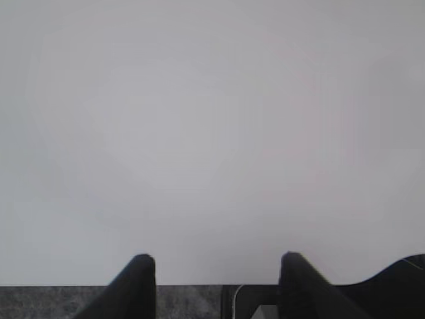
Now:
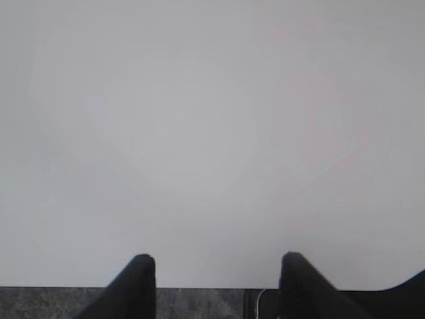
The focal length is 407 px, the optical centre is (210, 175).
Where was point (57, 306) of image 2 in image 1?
[31, 306]
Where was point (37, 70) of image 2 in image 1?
[7, 62]
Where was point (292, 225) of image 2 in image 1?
[267, 221]
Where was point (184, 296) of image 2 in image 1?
[162, 294]
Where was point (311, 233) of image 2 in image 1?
[284, 228]
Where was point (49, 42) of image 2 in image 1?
[19, 35]
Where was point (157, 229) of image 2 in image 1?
[132, 226]
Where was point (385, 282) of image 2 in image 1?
[356, 275]
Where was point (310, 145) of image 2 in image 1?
[284, 141]
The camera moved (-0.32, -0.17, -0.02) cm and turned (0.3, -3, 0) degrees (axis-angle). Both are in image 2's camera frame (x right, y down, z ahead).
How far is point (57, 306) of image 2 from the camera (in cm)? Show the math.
In image 1: (31, 306)
Lens distortion: small
With the camera's turn undone = (31, 306) rotated by (-0.3, 3, 0) degrees = (56, 306)
Shift in x = 56 - 57 = -1 px, too small to triangulate
Depth by eye: about 112.6 cm
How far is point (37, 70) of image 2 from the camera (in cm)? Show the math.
In image 1: (7, 62)
Lens distortion: small
With the camera's turn undone = (7, 62) rotated by (-0.3, 3, 0) degrees = (33, 67)
Shift in x = 33 - 37 = -4 px, too small to triangulate
Depth by eye: about 34.1 cm
